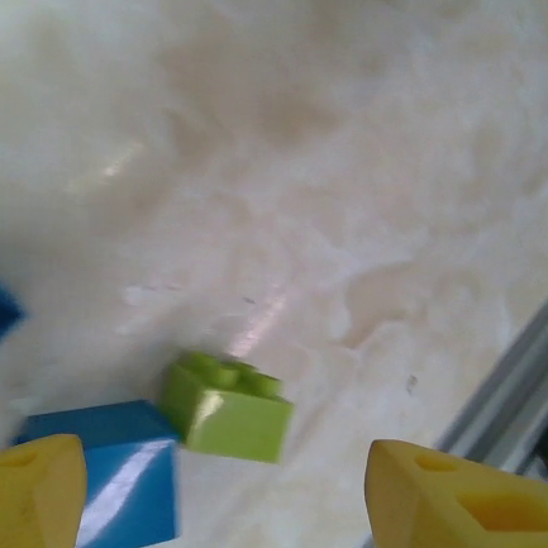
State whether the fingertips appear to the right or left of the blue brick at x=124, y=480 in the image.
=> right
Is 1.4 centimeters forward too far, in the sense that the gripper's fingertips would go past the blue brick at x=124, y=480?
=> no
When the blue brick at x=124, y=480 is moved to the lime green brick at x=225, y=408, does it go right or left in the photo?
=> right
